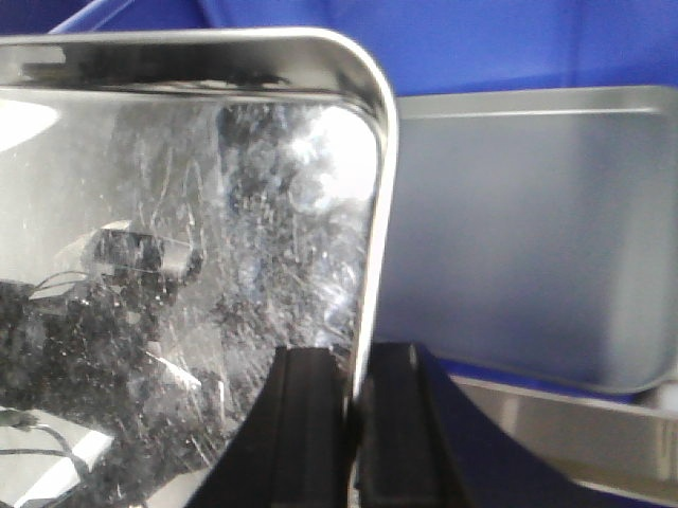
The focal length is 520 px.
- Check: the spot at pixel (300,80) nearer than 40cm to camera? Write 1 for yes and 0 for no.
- 1
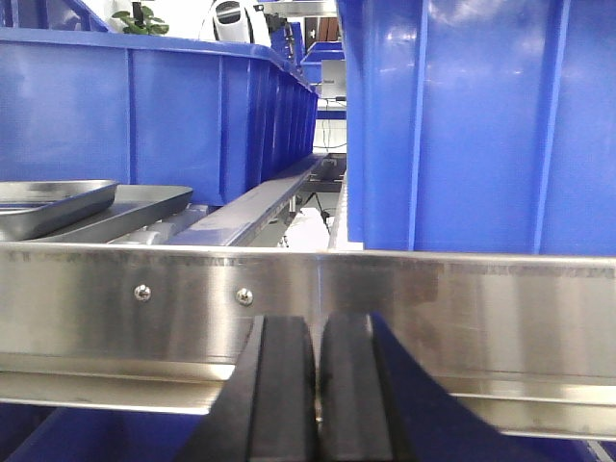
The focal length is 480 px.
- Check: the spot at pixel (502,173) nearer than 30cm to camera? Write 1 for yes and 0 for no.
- 1
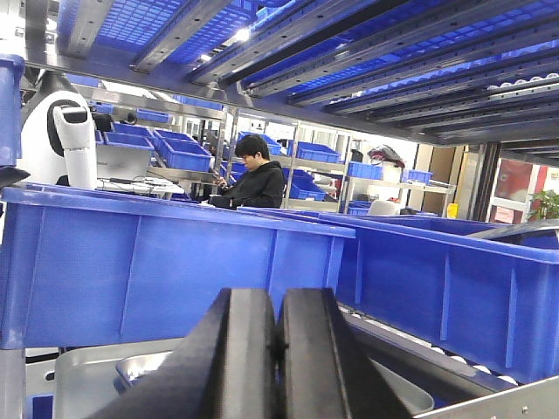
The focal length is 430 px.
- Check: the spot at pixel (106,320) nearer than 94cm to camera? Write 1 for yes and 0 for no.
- 1
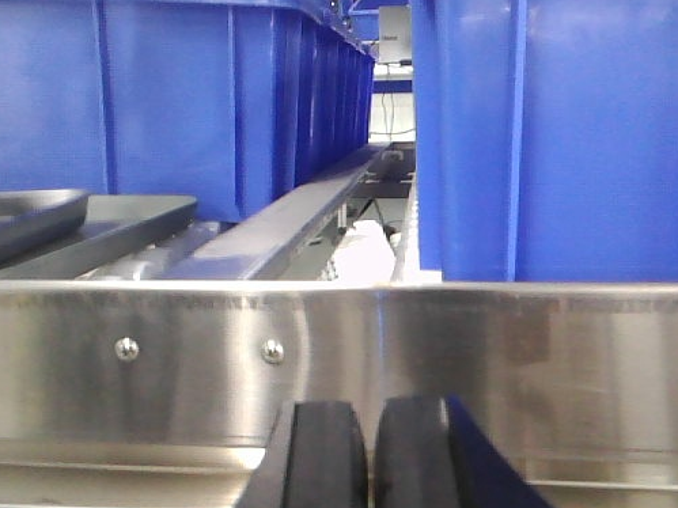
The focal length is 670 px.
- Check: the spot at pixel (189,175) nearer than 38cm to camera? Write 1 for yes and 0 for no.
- 0
